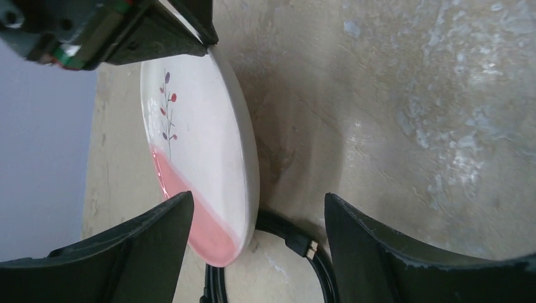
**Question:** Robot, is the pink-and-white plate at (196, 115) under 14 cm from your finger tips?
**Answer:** Yes.

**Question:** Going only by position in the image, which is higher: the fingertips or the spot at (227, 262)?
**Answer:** The fingertips.

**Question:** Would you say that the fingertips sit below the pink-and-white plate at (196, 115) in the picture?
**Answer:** Yes.

